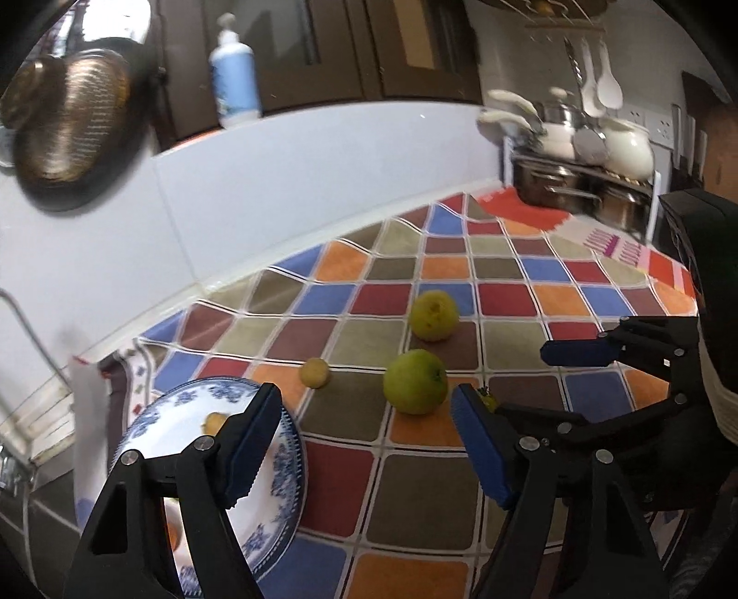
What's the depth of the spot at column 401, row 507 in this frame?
Maybe 15.4 cm.

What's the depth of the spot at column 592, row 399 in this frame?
Maybe 18.0 cm.

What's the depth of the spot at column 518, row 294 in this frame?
Maybe 31.4 cm.

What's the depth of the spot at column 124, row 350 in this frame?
Maybe 27.8 cm.

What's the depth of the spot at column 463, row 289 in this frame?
Maybe 33.9 cm.

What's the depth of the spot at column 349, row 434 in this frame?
Maybe 20.7 cm.

